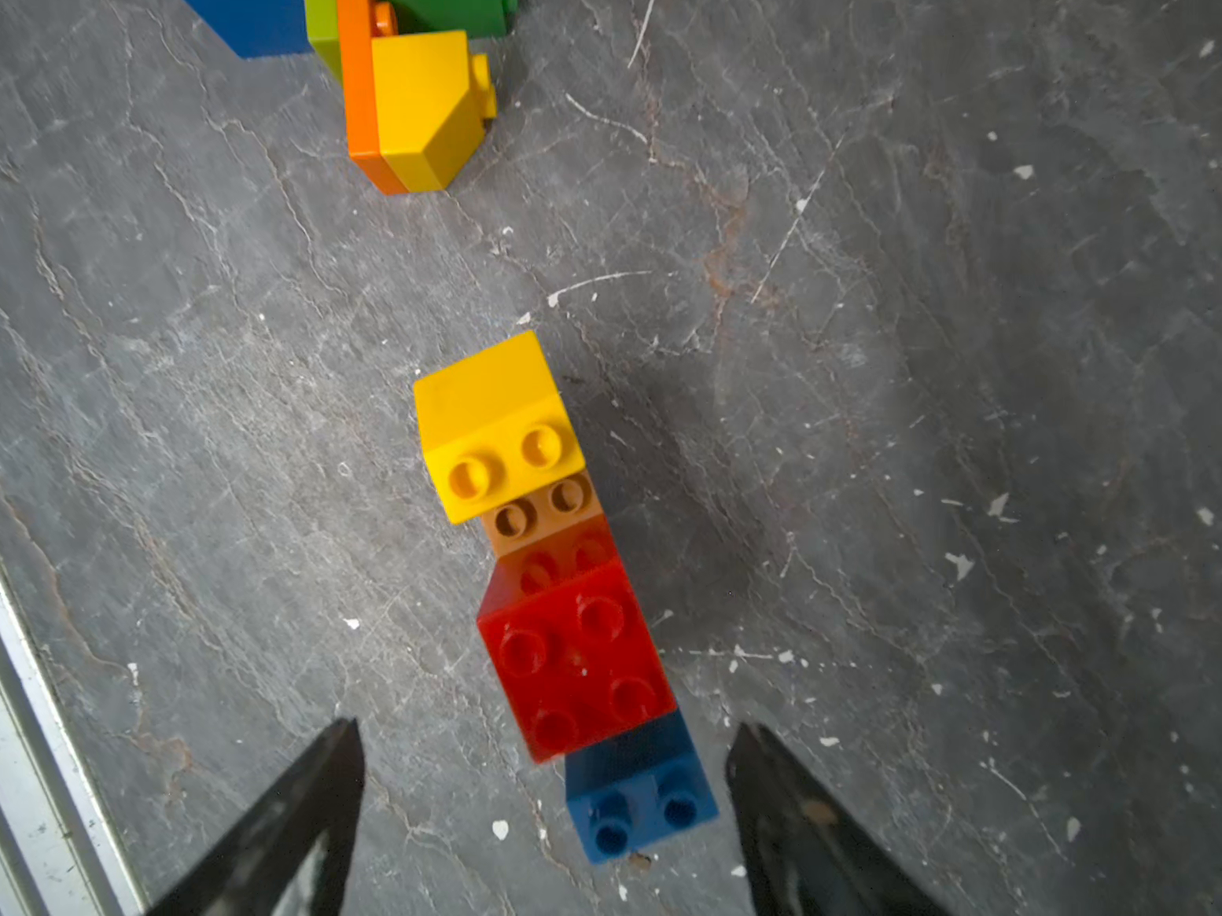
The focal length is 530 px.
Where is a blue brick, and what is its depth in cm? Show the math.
Location: (637, 783)
Edges: (570, 814), (700, 762)
Span in the image = √((700 − 570)² + (814 − 762)²) = 140 px
Real span ≈ 3.0 cm
Distance from the camera = focal length × real span / span in the image = 530 × 3.0 / 140 = 11.4 cm
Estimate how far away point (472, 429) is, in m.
0.113
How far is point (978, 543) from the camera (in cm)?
20.1
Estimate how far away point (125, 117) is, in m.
0.194
